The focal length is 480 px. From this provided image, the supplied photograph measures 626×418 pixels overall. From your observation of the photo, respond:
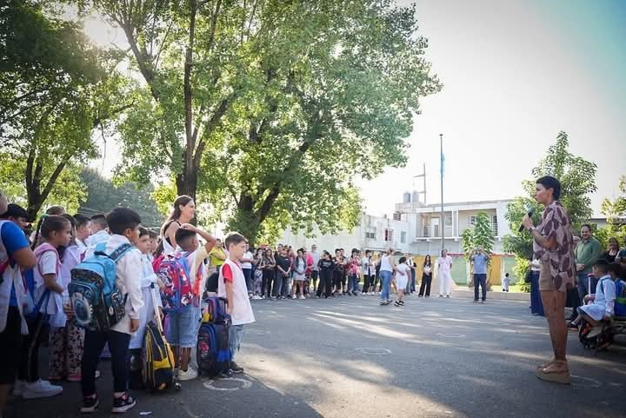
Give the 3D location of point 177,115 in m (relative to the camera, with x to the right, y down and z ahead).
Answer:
(-5.02, -3.48, 17.84)

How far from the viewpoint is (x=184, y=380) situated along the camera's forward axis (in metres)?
5.55

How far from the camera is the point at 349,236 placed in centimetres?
5469

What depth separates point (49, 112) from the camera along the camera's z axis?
61.0 ft

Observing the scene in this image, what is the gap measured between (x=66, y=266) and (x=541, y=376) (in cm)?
581

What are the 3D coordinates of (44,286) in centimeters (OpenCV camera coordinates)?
(-290, 84, 520)

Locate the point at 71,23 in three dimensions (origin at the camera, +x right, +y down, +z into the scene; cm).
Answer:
(-892, -688, 1778)

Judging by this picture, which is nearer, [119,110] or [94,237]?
[94,237]

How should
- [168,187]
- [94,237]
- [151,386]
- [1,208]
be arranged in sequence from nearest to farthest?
1. [1,208]
2. [151,386]
3. [94,237]
4. [168,187]

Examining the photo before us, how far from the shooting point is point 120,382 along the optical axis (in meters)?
4.38

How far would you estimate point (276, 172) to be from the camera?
23.2m

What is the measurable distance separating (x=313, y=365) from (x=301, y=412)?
6.35ft

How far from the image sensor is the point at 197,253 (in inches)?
221

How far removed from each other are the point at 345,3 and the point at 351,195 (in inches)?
447

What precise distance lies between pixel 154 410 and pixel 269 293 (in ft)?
50.2

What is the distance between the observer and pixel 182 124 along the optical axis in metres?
18.2

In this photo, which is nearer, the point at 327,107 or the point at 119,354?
the point at 119,354

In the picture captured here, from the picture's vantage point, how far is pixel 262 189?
24281mm

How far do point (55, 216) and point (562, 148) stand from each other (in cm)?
2588

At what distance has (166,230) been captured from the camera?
20.1 ft

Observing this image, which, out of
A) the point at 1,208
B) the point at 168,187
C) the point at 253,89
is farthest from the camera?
the point at 168,187

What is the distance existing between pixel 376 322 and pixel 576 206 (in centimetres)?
1846

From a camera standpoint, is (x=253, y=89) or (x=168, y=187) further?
(x=168, y=187)
